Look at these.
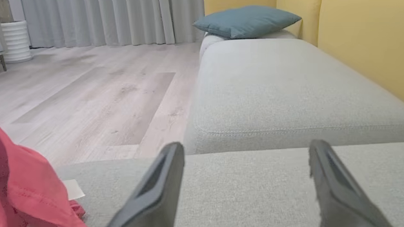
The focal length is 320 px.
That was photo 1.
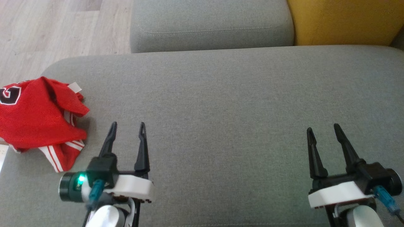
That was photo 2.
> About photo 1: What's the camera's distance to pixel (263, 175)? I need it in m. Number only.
0.42
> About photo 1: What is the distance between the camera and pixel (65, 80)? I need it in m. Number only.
2.46
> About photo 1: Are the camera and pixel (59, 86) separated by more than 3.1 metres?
Nope
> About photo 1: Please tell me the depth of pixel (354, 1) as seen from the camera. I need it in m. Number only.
1.14
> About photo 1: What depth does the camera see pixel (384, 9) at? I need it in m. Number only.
0.91
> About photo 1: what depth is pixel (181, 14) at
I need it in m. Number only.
3.73
